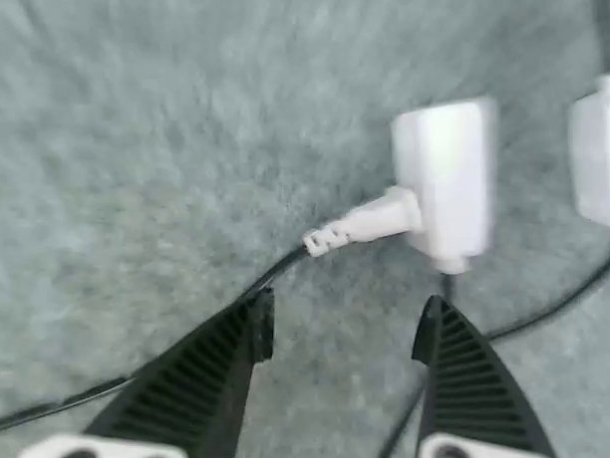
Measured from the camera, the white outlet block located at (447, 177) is 6 inches away.
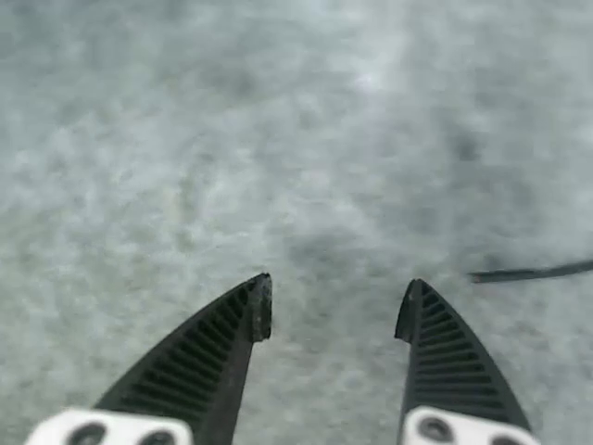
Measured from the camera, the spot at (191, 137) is 5 inches away.
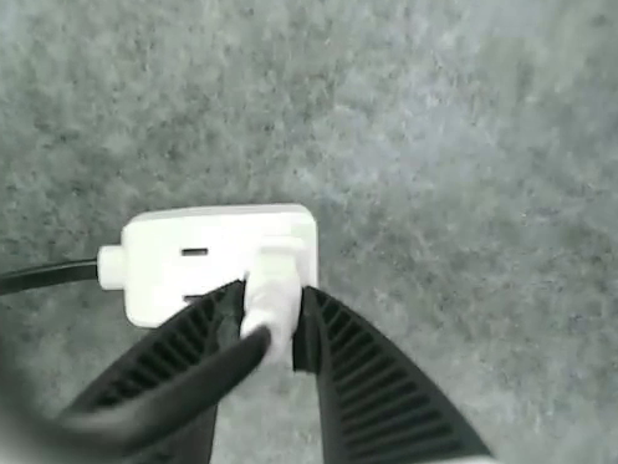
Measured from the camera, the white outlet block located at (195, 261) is 5 inches away.
